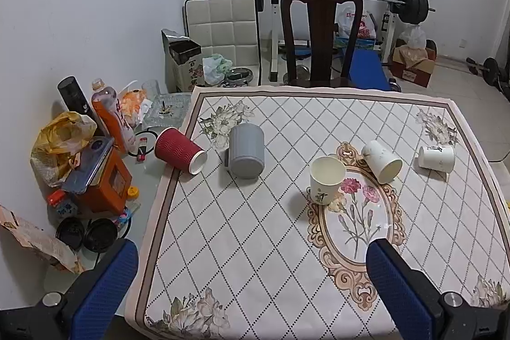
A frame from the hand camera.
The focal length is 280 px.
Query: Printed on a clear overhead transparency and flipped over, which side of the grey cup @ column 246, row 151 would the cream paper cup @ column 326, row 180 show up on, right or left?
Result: left
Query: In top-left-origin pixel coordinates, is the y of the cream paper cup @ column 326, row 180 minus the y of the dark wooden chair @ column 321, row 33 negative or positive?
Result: positive
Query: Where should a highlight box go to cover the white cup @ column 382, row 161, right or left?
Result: right
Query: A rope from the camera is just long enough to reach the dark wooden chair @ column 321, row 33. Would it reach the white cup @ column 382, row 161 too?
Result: yes
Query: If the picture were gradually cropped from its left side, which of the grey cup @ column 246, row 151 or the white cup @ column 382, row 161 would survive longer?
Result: the white cup
